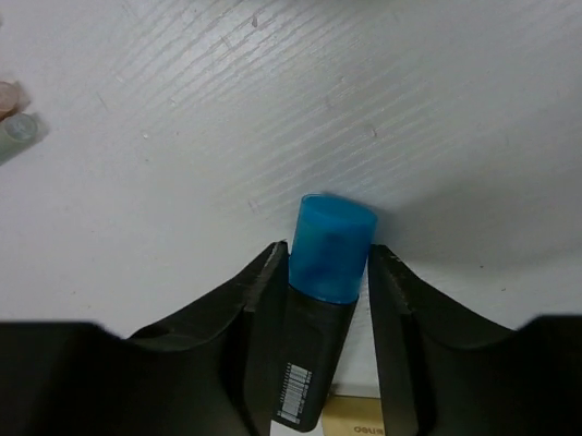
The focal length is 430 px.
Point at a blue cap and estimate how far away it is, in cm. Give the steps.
Location: (335, 231)
Edges: (317, 299), (342, 199)
Size in pixels = √((342 - 317)² + (299 - 199)²) = 103 px
Actual size ≈ 3.5 cm
Depth = focal length × actual size / size in pixels = 430 × 3.5 / 103 = 14.6 cm
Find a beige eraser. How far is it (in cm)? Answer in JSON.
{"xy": [351, 420], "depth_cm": 17.0}
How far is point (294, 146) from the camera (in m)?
0.147
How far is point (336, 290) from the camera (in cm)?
14.5
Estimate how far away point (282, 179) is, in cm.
15.3
